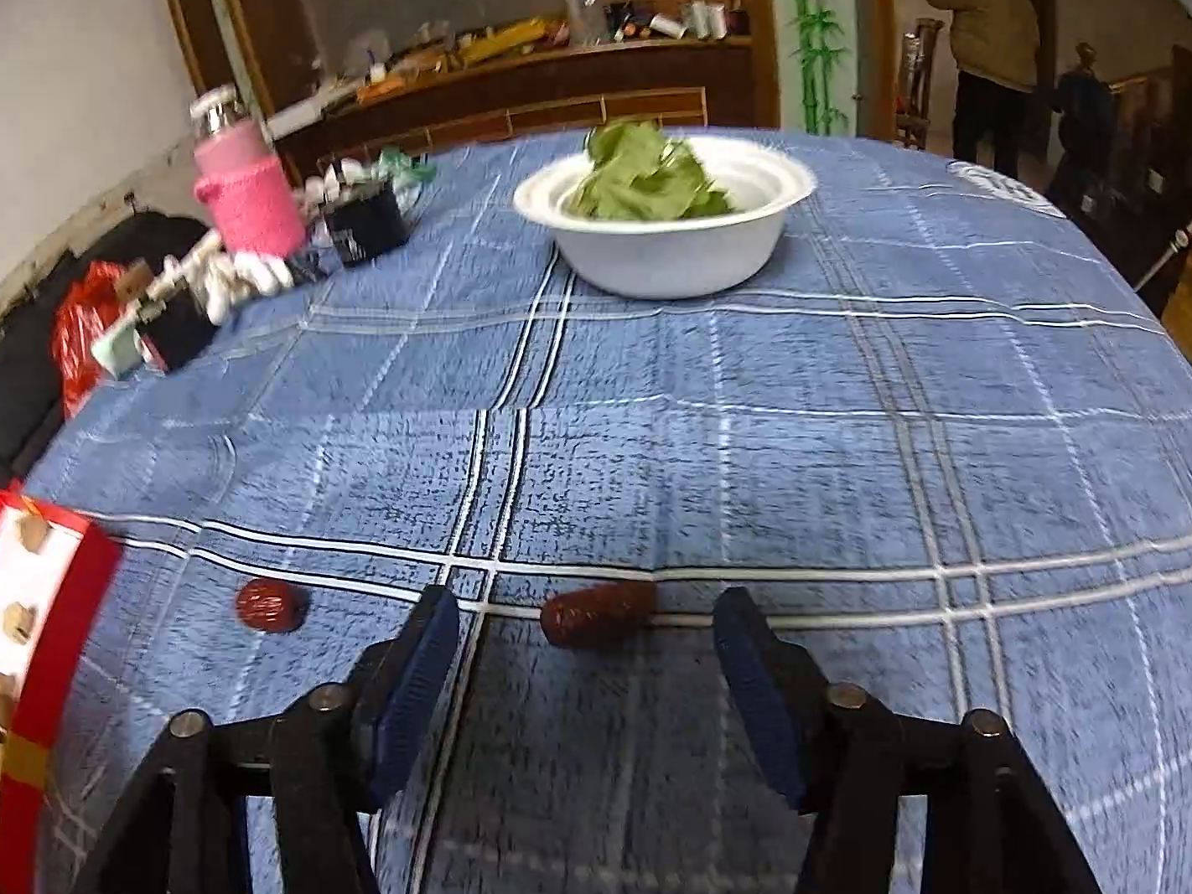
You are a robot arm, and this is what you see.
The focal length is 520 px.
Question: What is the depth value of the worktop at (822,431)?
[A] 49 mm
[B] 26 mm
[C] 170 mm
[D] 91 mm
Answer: [C] 170 mm

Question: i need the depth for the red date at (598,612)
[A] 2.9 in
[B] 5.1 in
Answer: [B] 5.1 in

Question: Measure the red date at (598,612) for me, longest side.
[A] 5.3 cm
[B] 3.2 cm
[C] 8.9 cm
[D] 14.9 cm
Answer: [B] 3.2 cm

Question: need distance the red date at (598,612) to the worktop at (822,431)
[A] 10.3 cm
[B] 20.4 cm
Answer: [A] 10.3 cm

